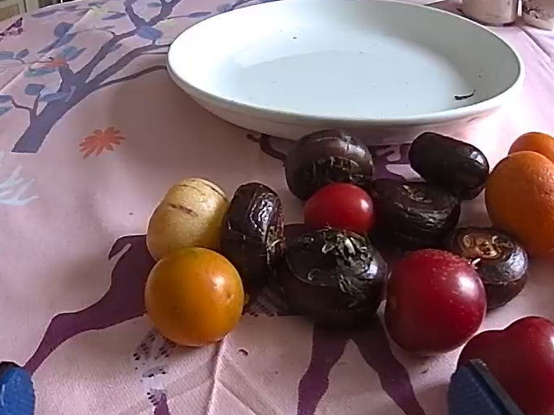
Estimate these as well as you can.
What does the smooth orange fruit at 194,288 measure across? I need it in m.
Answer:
About 0.036 meters
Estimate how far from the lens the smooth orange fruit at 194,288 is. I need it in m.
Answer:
About 0.178 meters
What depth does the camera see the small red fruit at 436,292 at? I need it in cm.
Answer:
About 16.2 centimeters
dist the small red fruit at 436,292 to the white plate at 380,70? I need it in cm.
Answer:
About 25.0 centimeters
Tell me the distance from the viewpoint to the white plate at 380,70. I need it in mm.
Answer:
About 364 millimeters
